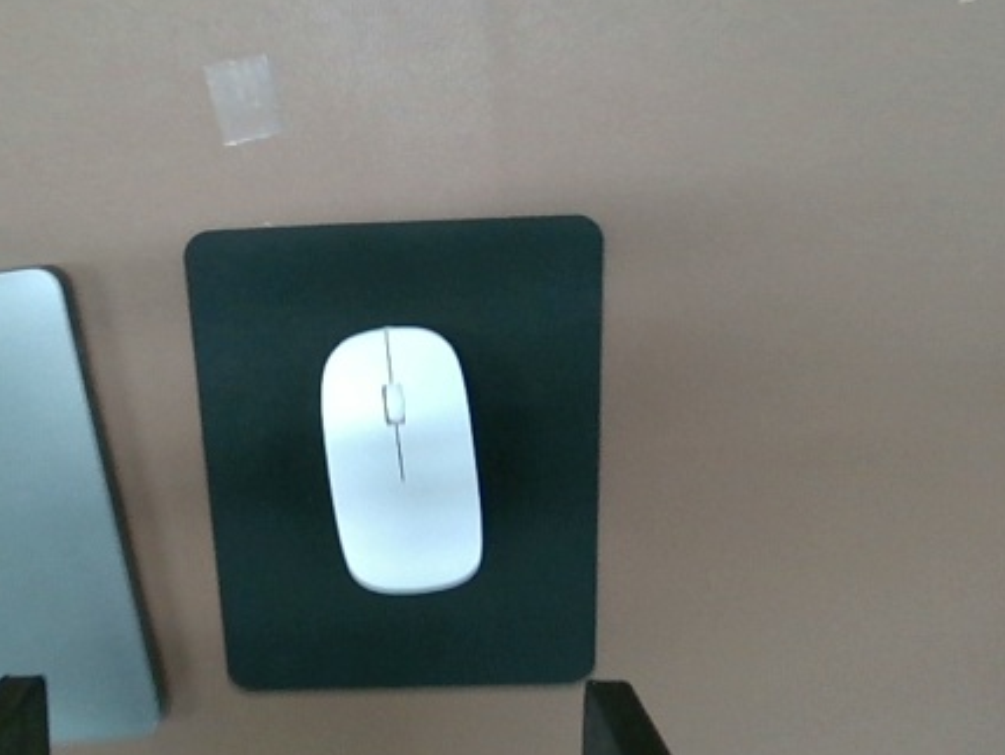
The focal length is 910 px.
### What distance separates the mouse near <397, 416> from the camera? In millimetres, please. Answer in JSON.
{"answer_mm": 357}

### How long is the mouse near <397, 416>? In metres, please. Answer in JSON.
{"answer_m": 0.113}

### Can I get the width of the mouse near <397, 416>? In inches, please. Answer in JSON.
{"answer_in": 2.2}

